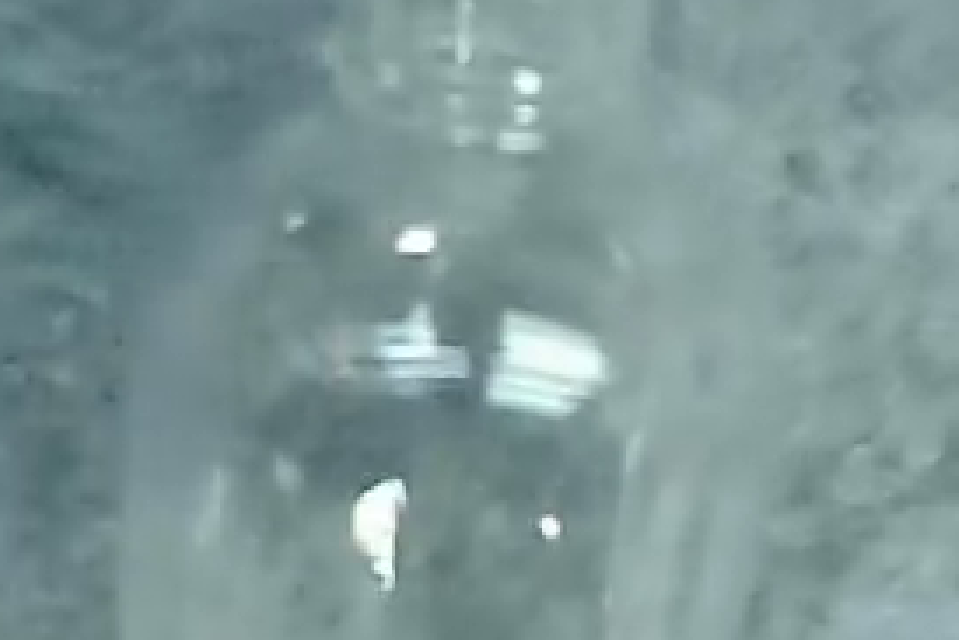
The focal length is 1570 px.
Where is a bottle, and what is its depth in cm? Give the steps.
Location: (411, 505)
Edge pixels: (127, 557), (690, 571)
Span in pixels = √((690 − 127)² + (571 − 557)²) = 563 px
Real span ≈ 4.7 cm
Distance from the camera = focal length × real span / span in pixels = 1570 × 4.7 / 563 = 13.1 cm
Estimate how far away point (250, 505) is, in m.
0.125
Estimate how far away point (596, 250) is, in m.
0.119
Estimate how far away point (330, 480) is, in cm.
12.4
